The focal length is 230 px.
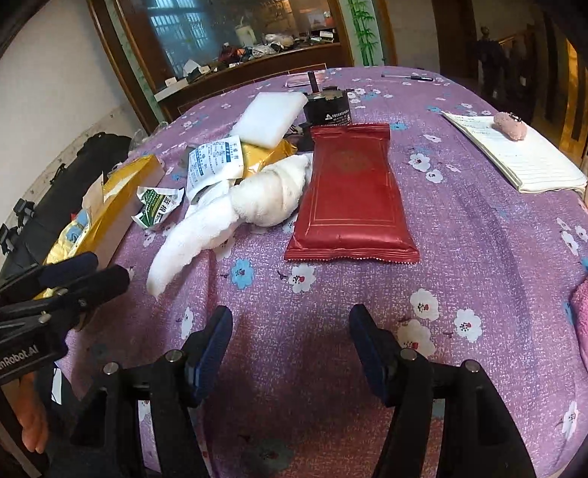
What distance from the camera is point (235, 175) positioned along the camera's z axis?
203 millimetres

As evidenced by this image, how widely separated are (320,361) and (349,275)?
0.177ft

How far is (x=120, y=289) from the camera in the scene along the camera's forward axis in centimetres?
10.6

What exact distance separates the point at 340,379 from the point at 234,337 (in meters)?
0.07

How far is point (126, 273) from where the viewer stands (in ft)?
0.37

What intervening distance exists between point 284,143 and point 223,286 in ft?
0.51

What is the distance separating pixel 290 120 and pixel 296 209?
97 mm

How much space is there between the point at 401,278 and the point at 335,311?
0.04m

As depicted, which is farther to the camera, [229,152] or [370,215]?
[229,152]

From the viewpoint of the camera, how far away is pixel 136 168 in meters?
0.32

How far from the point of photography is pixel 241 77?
1.03m

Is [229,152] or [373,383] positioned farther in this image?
[229,152]

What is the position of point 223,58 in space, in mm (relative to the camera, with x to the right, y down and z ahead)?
(-396, -1047, 998)

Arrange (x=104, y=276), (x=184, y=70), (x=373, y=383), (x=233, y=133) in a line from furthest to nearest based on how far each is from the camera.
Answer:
(x=184, y=70) → (x=233, y=133) → (x=104, y=276) → (x=373, y=383)

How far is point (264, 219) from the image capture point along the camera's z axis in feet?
0.55

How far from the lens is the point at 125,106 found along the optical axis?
1.26m

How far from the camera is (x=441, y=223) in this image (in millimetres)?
142

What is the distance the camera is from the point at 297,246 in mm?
150

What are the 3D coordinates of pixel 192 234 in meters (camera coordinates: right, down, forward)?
(-0.071, -0.004, 0.154)

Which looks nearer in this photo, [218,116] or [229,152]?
[229,152]

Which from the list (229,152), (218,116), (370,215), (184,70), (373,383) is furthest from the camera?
(184,70)

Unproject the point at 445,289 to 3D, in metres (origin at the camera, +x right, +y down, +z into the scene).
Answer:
(0.087, 0.028, 0.110)

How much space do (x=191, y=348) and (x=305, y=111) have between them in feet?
0.89
